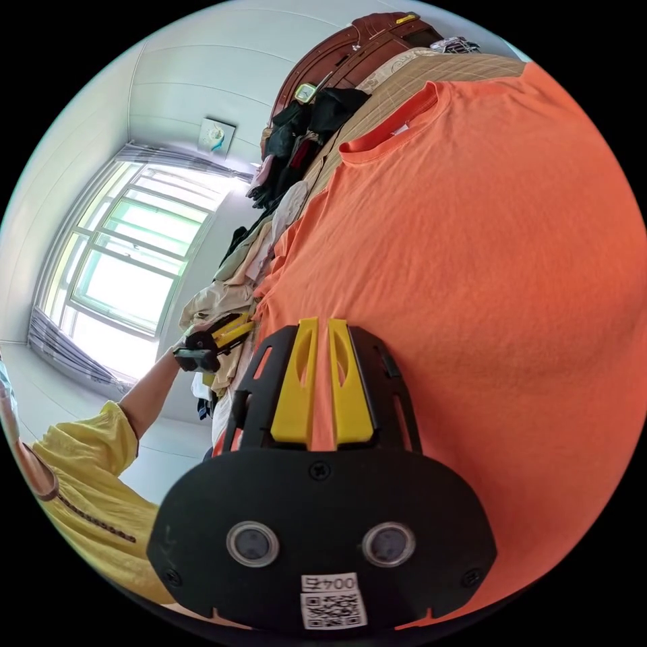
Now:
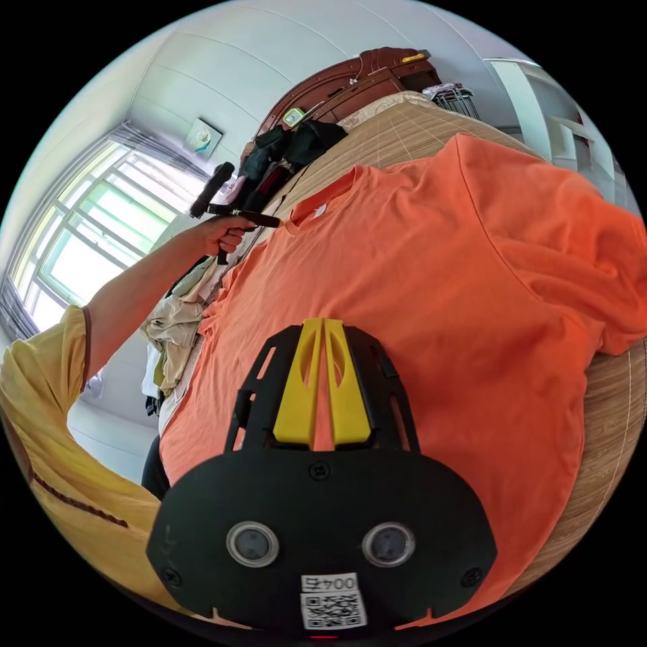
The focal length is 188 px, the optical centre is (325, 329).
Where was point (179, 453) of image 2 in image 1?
hidden
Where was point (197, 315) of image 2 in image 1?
[247, 298]
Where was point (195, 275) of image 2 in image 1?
[238, 254]
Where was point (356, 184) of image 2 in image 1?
[442, 98]
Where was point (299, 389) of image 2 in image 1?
moved
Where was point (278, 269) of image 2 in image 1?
[369, 195]
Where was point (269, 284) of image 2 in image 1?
[362, 214]
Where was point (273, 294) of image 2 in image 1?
[380, 219]
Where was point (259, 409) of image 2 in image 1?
on the gripper
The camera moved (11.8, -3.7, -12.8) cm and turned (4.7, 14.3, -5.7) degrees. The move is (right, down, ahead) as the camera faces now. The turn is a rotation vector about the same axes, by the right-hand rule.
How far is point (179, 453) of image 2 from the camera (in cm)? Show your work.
In image 1: hidden, so can't triangulate
Estimated depth: about 29.2 cm
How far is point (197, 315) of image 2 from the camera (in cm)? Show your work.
In image 1: (247, 298)
Lens distortion: too large to triangulate
Estimated depth: about 69.6 cm
